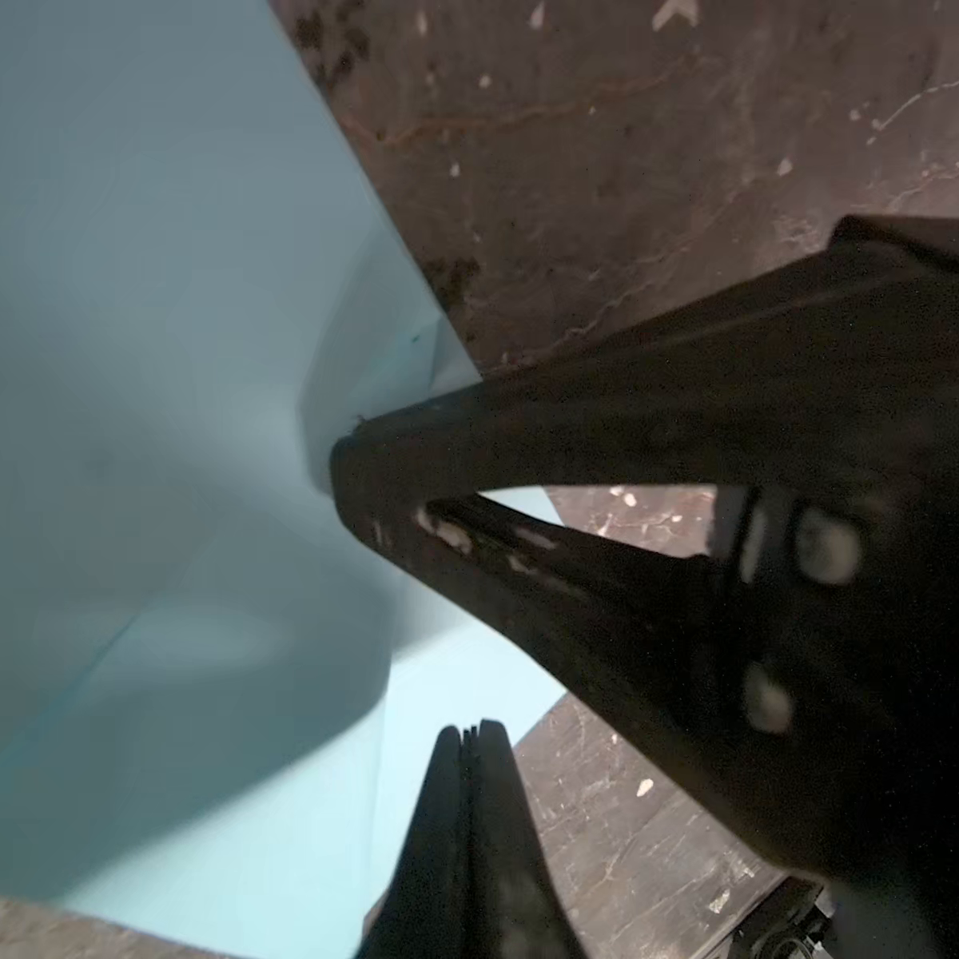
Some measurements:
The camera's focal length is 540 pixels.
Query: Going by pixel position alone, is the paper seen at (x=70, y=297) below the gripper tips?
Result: No.
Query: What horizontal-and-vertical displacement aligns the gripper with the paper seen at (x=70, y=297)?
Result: I'd say 4.7 centimetres left and 7.5 centimetres up.
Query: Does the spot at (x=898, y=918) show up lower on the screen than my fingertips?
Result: Yes.
